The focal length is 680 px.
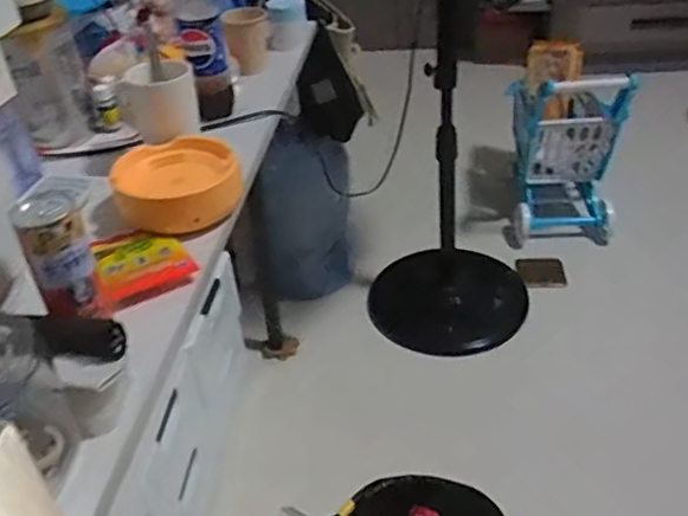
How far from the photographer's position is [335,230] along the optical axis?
161.2cm

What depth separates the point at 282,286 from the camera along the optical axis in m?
1.582

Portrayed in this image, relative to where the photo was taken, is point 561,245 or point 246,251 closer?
point 246,251

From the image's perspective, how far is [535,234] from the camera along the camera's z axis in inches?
69.31

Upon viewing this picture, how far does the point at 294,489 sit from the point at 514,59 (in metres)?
1.590

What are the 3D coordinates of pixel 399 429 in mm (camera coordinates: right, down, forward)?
(126, 388, 1545)

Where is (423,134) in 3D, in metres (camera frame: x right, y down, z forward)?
(0.161, -0.251, 1.384)

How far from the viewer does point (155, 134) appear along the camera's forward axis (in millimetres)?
800

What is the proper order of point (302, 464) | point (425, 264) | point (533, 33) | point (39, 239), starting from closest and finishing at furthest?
point (39, 239)
point (302, 464)
point (425, 264)
point (533, 33)

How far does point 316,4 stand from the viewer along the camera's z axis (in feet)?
5.162

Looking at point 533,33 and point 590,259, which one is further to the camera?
point 533,33

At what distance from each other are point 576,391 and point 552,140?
0.630 meters

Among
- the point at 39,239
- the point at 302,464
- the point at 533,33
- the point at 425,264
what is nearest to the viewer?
the point at 39,239

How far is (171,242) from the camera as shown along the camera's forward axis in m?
0.694

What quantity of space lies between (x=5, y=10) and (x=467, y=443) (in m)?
1.297

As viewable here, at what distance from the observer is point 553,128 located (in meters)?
1.668

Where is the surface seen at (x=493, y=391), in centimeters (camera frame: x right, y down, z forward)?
(35.8, 32.0, 164.2)

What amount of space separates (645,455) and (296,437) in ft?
2.897

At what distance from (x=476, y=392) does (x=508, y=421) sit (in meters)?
0.161

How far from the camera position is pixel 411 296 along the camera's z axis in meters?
1.641

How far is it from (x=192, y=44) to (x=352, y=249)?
0.818 m

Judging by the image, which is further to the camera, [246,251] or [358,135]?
[358,135]

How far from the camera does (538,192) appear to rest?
1817 millimetres
